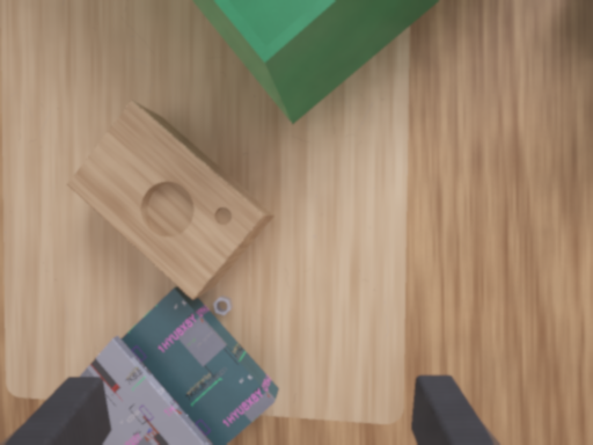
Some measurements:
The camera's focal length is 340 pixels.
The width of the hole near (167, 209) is 3 cm.
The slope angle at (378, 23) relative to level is 90°.
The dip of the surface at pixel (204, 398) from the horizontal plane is 0°.
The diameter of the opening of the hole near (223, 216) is 1 cm.
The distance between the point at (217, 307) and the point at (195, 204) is 7 cm.
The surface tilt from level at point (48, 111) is 0°.
